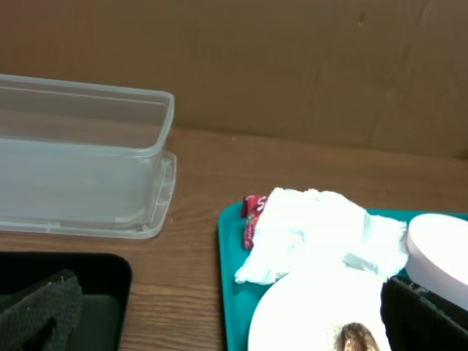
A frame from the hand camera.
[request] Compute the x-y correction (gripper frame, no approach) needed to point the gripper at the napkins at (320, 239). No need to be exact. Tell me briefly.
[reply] Shift 9 cm to the right and 13 cm down.
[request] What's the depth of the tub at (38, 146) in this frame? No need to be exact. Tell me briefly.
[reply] The camera is 27 cm from the tub.
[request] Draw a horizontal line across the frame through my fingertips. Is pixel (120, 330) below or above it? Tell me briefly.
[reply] Pixel (120, 330) appears below the fingertips in the frame.
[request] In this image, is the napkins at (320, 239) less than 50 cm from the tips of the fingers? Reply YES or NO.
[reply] YES
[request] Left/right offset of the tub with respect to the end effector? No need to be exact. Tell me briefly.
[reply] Close to 17 cm to the left.
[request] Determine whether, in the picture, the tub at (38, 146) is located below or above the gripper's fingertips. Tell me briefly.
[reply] The tub at (38, 146) appears above the gripper's fingertips in the picture.
